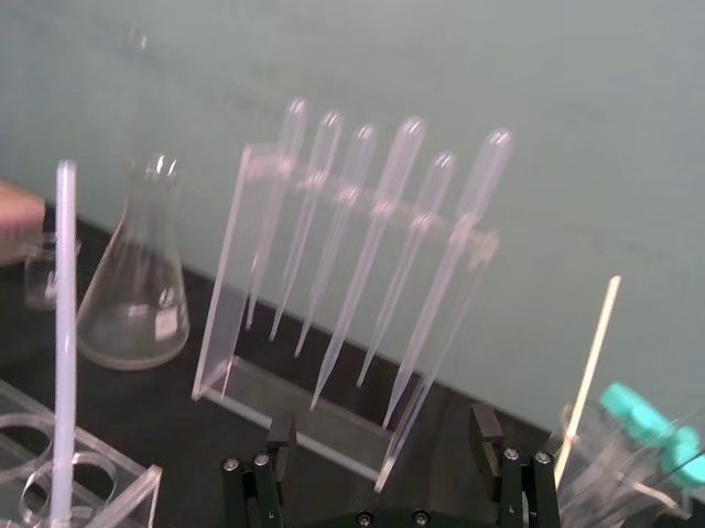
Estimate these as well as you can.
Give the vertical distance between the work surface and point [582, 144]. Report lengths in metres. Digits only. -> 0.25
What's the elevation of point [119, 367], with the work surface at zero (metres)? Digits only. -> 0.00
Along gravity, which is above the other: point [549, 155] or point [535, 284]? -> point [549, 155]
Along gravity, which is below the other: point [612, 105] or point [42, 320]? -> point [42, 320]
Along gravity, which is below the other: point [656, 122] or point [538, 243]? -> point [538, 243]
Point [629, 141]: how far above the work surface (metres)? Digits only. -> 0.27
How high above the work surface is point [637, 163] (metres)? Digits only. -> 0.25
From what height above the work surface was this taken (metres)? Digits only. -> 0.24
